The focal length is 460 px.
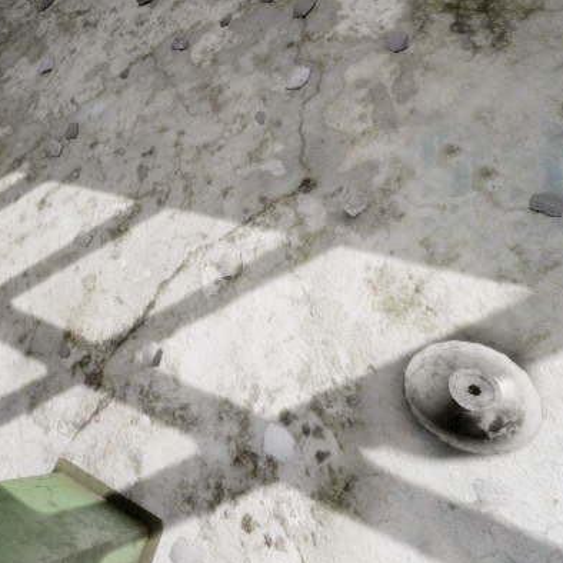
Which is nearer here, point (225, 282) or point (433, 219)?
point (433, 219)

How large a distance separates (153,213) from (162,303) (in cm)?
70

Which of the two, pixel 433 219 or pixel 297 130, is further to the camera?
pixel 297 130

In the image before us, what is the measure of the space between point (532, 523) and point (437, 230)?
1.42 m

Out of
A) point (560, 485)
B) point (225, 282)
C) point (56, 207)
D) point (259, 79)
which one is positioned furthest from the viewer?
point (56, 207)

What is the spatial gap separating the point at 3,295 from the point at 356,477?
2.95m

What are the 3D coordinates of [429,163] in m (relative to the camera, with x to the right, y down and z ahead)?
(0.88, -0.73, 2.79)

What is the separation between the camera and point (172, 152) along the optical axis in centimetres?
341

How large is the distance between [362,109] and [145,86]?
6.31ft

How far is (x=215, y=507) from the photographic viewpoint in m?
2.67

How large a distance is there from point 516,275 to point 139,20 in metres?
3.80

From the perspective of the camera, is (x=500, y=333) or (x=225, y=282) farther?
(x=225, y=282)

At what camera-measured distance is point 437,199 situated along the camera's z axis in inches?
107

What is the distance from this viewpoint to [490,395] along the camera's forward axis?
1992 mm

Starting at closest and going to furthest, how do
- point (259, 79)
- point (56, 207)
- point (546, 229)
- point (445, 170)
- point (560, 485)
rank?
1. point (560, 485)
2. point (546, 229)
3. point (445, 170)
4. point (259, 79)
5. point (56, 207)

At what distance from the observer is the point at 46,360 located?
3260 mm

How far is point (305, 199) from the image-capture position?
297cm

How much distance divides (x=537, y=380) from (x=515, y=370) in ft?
0.67

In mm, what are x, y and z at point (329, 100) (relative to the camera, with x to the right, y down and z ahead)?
(329, -1272, 3107)

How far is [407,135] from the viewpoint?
2873 mm

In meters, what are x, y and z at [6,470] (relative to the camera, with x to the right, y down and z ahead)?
(-1.87, 1.27, 3.12)

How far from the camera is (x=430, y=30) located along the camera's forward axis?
118 inches

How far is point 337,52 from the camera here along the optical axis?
3.19 meters
